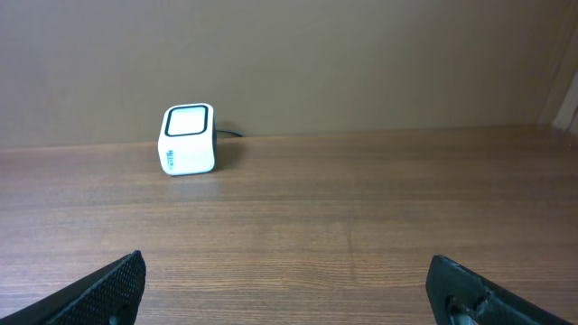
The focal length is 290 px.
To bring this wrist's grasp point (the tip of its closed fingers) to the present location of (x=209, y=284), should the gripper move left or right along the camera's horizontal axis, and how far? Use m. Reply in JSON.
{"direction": "left", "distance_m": 0.079}

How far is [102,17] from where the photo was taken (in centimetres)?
52.2

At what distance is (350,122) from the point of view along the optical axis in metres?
0.616

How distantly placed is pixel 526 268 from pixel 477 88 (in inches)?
15.84

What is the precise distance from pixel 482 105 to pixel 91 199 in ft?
2.422

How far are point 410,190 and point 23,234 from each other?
21.13 inches

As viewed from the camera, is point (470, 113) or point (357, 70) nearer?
point (357, 70)

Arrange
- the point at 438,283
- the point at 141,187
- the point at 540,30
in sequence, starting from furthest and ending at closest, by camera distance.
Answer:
the point at 540,30 → the point at 141,187 → the point at 438,283

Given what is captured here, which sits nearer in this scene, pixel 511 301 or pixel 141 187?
pixel 511 301

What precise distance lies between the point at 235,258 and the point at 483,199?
0.340m

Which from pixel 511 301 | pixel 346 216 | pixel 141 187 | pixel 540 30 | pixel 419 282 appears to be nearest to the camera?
pixel 511 301

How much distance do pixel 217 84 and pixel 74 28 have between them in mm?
272

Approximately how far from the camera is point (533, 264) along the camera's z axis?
302 mm

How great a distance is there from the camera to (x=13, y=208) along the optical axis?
442 mm

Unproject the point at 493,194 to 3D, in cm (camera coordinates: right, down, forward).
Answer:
(29.3, 4.7, 41.0)

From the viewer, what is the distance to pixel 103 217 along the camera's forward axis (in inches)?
16.18

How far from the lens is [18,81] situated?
58.0 centimetres

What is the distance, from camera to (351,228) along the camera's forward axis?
0.364m

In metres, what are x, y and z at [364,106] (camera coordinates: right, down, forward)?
(0.160, -0.112, 0.599)

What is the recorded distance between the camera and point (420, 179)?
1.491ft

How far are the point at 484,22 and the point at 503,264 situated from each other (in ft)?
1.429

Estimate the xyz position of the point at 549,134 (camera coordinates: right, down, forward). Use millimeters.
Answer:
(515, -54, 567)

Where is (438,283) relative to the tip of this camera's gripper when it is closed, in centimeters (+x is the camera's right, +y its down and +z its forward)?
(4.6, 0.2, -0.7)

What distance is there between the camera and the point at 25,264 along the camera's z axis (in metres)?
0.340

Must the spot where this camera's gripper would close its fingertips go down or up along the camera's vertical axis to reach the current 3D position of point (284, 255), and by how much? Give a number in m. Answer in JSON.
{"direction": "down", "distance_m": 0.072}

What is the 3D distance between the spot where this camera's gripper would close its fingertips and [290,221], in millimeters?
291

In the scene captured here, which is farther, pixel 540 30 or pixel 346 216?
pixel 540 30
